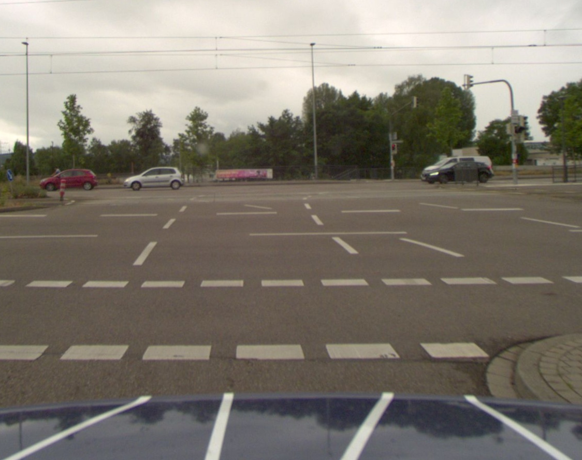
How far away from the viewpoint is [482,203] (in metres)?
16.2

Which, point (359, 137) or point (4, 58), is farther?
point (359, 137)

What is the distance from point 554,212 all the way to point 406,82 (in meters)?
62.7

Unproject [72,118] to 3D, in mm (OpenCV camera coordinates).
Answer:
(-19026, -9450, 37723)

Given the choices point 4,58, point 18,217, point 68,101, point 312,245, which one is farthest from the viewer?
point 68,101

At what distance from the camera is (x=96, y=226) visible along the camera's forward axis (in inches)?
439

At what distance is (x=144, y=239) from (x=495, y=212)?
966 centimetres

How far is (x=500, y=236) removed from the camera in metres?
10.1

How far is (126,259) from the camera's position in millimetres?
7537

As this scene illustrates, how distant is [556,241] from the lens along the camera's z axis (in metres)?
9.65

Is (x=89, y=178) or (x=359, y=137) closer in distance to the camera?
(x=89, y=178)

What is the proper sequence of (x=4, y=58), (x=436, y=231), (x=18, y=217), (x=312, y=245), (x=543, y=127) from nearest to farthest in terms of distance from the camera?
(x=312, y=245), (x=436, y=231), (x=18, y=217), (x=4, y=58), (x=543, y=127)

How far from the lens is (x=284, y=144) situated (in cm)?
6662

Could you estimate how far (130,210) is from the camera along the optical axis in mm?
14375

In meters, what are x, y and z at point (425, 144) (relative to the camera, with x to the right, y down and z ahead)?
(18.23, -12.31, 68.06)

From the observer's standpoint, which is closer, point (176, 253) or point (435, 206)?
point (176, 253)

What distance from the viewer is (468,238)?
992 centimetres

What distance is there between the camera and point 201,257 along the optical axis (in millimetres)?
7670

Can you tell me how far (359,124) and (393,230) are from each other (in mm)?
63352

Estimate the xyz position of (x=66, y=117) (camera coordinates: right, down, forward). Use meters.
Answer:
(-19.90, -9.74, 38.32)

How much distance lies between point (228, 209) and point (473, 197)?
9.77 metres

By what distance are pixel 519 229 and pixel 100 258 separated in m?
8.57

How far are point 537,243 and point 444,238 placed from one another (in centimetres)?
153
